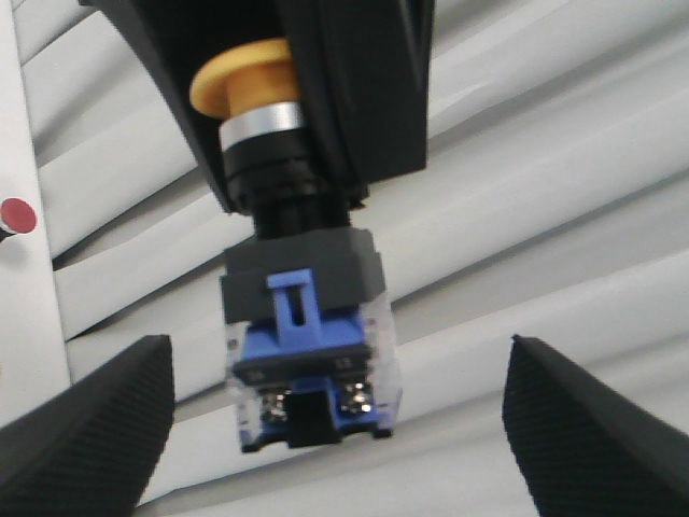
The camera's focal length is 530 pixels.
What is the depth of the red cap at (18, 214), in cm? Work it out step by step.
True size ≈ 3.6 cm
Edges: (18, 198), (18, 233)
Size in the image = 233 - 198 = 35 px
Depth = focal length * true size / size in the image = 530 * 3.6 / 35 = 54.5 cm
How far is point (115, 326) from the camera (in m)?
0.612
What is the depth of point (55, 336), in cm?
61.4
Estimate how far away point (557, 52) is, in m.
0.444
